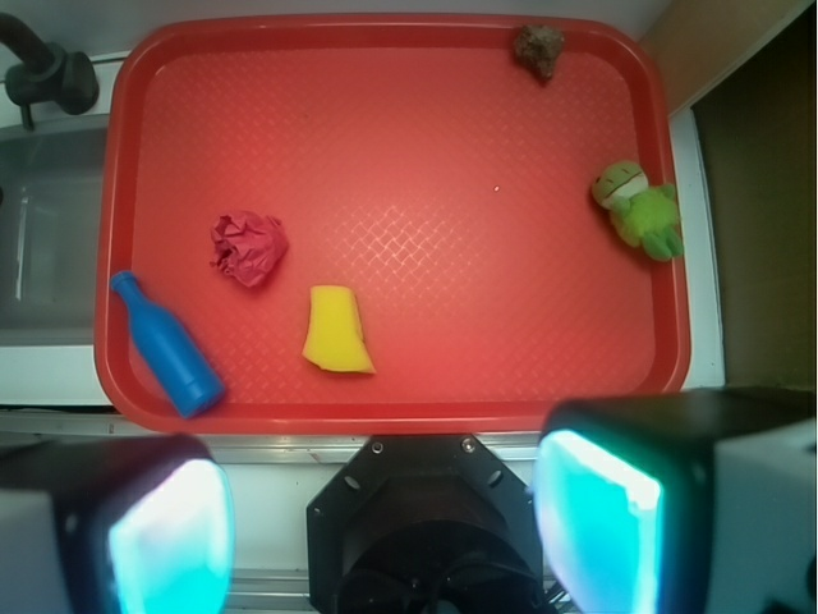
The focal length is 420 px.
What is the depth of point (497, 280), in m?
0.29
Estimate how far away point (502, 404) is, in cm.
28.3
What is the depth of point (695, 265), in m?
0.30
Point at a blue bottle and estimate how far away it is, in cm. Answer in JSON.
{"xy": [168, 346], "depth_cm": 26.5}
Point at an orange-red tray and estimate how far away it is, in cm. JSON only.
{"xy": [422, 154], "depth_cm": 30.2}
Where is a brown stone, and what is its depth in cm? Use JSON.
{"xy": [538, 49], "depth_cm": 29.8}
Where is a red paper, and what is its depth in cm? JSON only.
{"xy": [248, 247], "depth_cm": 24.9}
